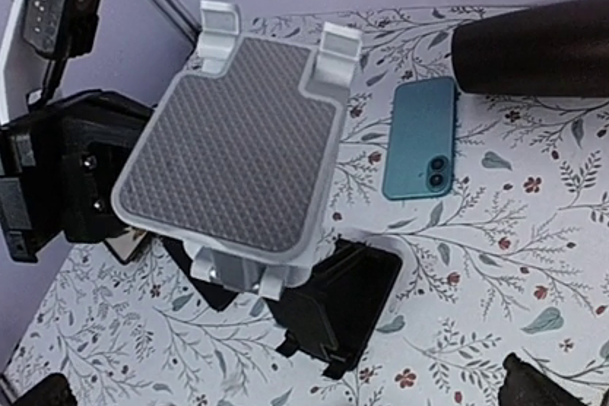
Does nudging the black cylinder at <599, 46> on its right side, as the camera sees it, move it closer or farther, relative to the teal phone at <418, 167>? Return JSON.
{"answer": "closer"}

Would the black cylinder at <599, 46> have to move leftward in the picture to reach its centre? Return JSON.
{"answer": "yes"}

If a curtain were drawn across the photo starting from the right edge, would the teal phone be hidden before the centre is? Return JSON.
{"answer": "yes"}

